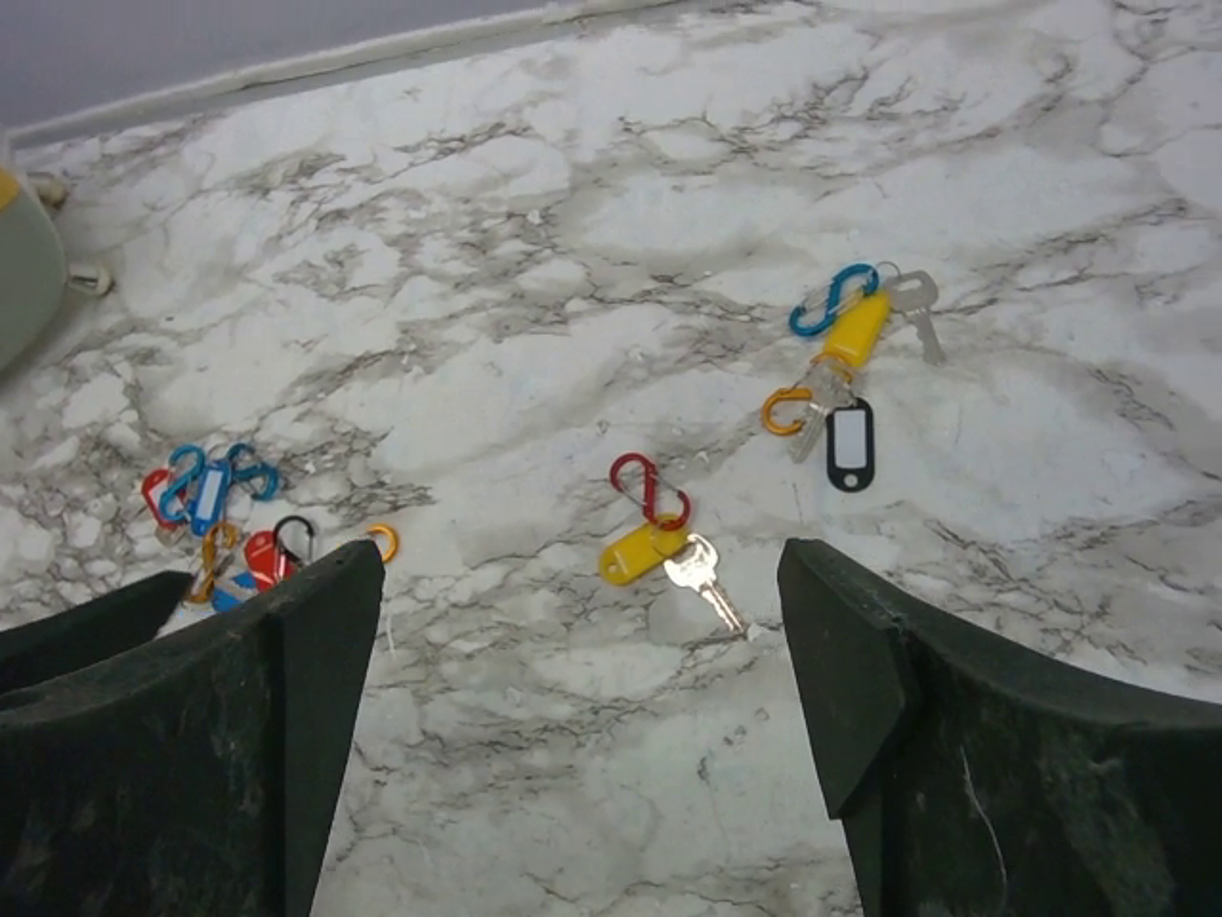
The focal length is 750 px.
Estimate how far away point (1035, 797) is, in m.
0.062
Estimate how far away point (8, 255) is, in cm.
48.6
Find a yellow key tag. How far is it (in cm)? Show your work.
Position in the image: (646, 545)
Opposite edges: (602, 574), (684, 525)
Size in the image = sqrt((684 - 602)^2 + (574 - 525)^2) = 96 px
Real size: about 4.8 cm
Depth = focal length * real size / size in the image = 750 * 4.8 / 96 = 37.5 cm
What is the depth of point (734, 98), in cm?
45.2
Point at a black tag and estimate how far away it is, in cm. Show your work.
Position in the image: (850, 425)
Opposite edges: (850, 407), (850, 491)
Size in the image = 491 - 407 = 84 px
Real size: about 4.2 cm
Depth = focal length * real size / size in the image = 750 * 4.2 / 84 = 37.5 cm
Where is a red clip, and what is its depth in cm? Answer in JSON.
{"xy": [631, 457], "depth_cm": 39.4}
